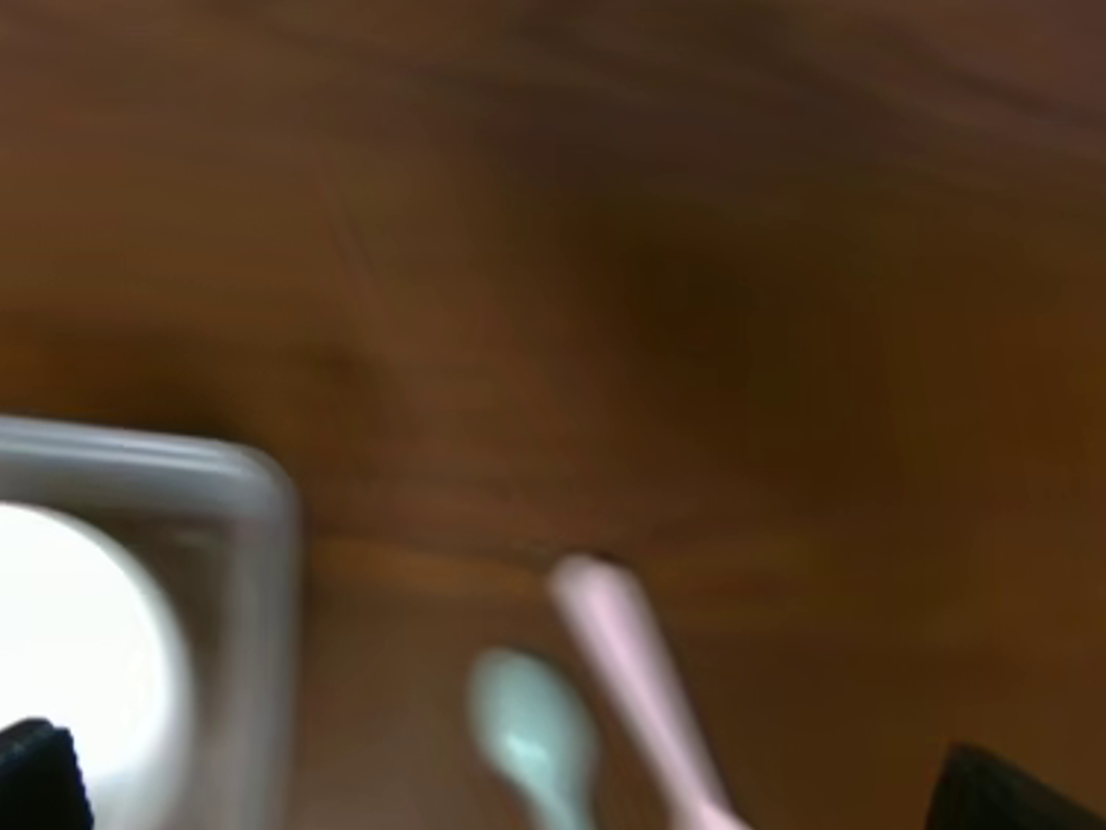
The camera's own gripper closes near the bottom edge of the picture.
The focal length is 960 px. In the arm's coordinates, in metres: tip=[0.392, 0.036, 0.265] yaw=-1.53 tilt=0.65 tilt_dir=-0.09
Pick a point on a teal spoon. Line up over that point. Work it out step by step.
Teal spoon: pixel (536, 740)
Spot straight below the gripper: (425, 707)
Offset right in the picture ~ 0.043 m
Offset up in the picture ~ -0.013 m
Picture right, in the arm's axes = (cos(yaw), sin(yaw)) = (cos(-1.53), sin(-1.53)) = (0.041, -0.999)
Picture up, in the arm's axes = (-sin(yaw), cos(yaw)) = (0.999, 0.041)
Move = offset right * picture right + offset up * picture up = 0.043 * (0.041, -0.999) + (-0.013) * (0.999, 0.041) = (-0.011, -0.043) m
Target = tip + move = (0.392, 0.036) + (-0.011, -0.043) = (0.381, -0.007) m
Distance to move = sqrt((-0.011)**2 + (-0.043)**2) = 0.044 m
Lined up to begin with (within 0.02 m)? 0.044 >= 0.02, so no
